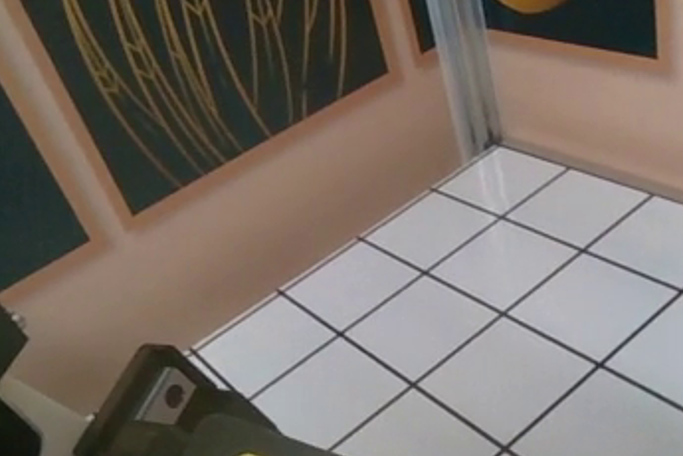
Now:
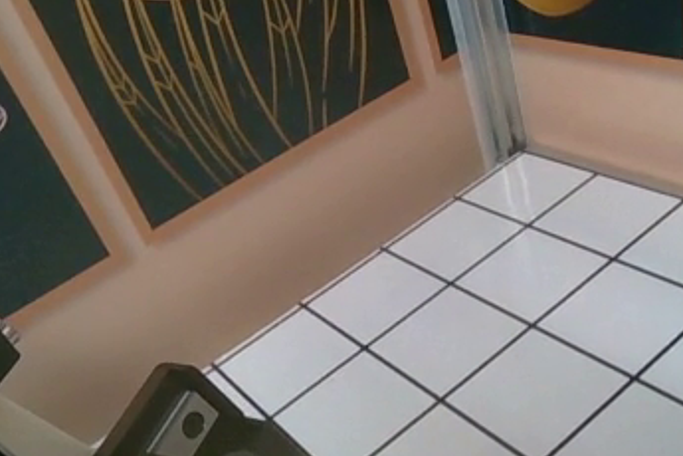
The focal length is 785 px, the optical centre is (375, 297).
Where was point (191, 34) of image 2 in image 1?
[173, 24]
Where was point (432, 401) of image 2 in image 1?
[405, 386]
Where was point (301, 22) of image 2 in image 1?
[282, 14]
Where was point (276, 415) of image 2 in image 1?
[253, 398]
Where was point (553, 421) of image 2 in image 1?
[520, 405]
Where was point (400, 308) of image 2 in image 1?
[376, 296]
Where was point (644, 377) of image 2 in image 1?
[609, 364]
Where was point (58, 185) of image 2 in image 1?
[39, 170]
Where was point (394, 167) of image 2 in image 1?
[372, 158]
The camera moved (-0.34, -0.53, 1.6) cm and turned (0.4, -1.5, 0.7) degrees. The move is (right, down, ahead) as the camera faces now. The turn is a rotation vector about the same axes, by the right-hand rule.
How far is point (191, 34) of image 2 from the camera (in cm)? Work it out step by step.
Match in image 1: (173, 24)
Lens distortion: small
Corrected for the turn = (173, 24) rotated by (-0.4, 1.5, -0.7) degrees = (192, 34)
Shift in x = 192 - 191 = 1 px, too small to triangulate
Depth by eye ≈ 66.3 cm
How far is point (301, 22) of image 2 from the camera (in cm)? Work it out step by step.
Match in image 1: (282, 14)
Lens distortion: small
Corrected for the turn = (282, 14) rotated by (-0.4, 1.5, -0.7) degrees = (300, 22)
Shift in x = 300 - 301 = -1 px, too small to triangulate
Depth by eye ≈ 71.7 cm
